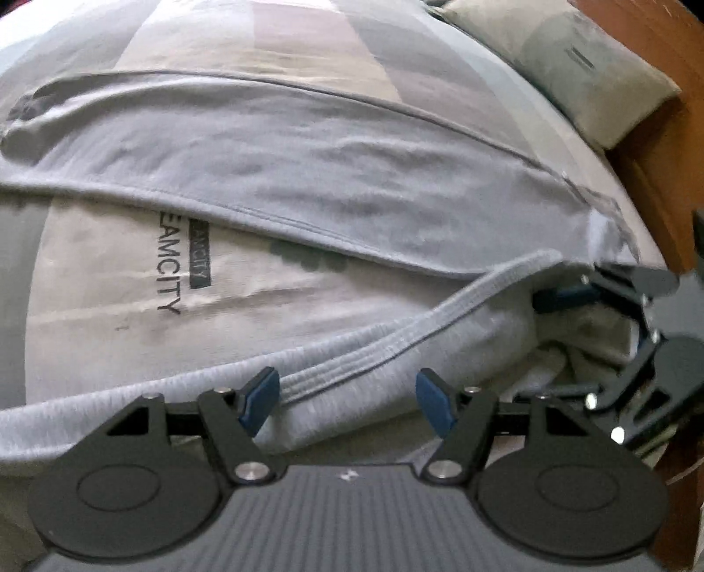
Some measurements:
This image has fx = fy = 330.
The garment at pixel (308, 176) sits 24.1 cm from the camera.
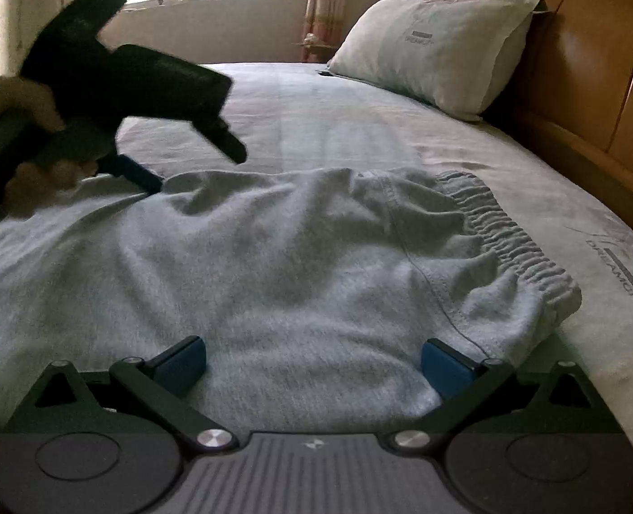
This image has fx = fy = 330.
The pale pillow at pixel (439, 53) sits 60.9 cm from the camera.
